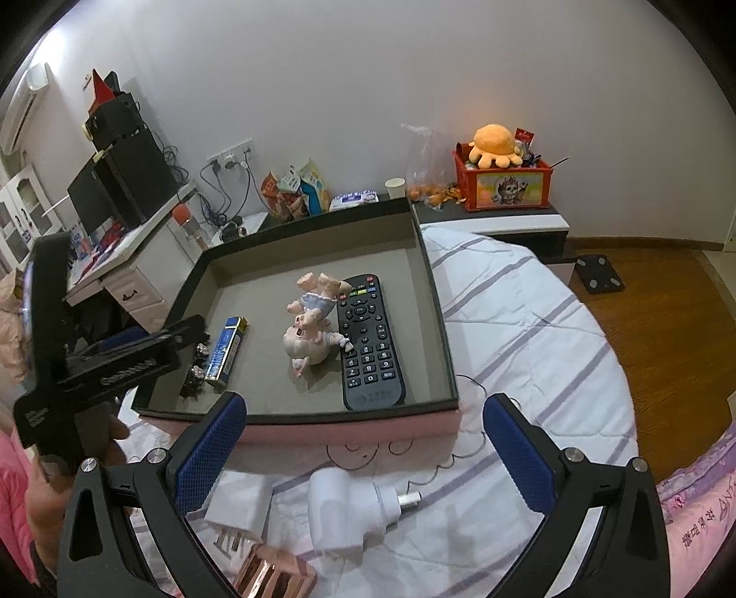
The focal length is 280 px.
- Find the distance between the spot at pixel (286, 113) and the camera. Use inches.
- 33.7 in
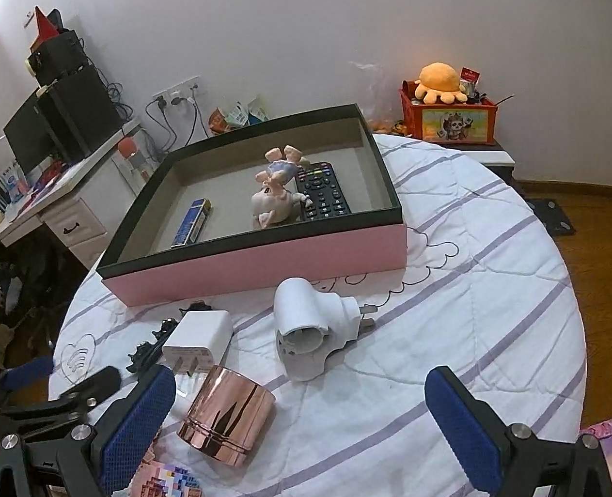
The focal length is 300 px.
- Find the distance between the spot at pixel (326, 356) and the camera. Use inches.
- 7.2 in
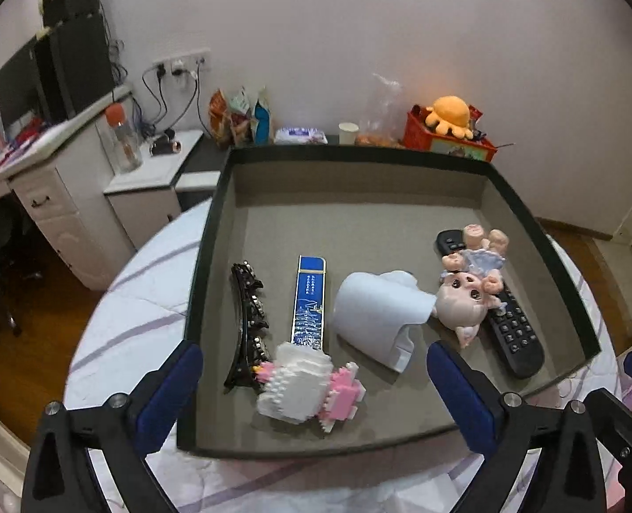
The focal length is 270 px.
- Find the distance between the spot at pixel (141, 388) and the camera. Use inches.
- 2.6 in
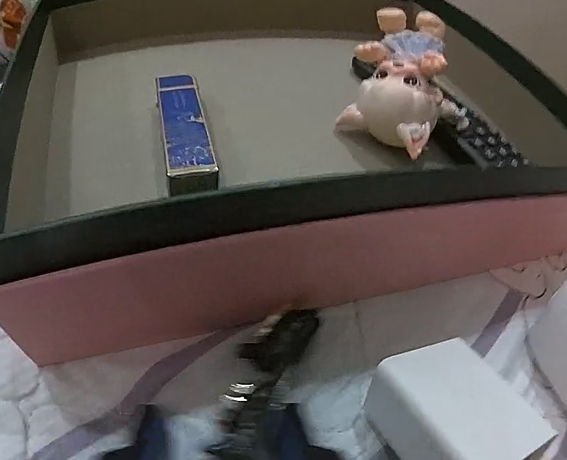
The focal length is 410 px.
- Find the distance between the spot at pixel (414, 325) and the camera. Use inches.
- 5.7 in
